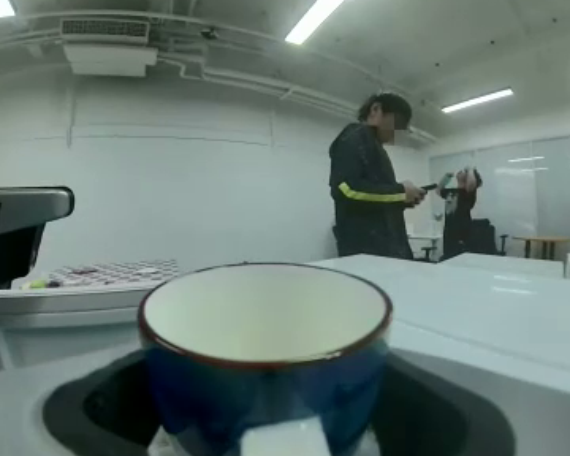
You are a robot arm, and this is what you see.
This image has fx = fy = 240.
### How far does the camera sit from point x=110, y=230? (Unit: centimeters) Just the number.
245.9

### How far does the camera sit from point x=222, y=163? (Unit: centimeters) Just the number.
308.4

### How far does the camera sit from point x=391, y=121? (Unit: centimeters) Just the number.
98.0

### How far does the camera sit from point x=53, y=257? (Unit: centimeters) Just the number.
213.2

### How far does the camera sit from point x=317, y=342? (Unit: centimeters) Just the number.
8.8

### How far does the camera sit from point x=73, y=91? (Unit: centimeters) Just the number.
210.3

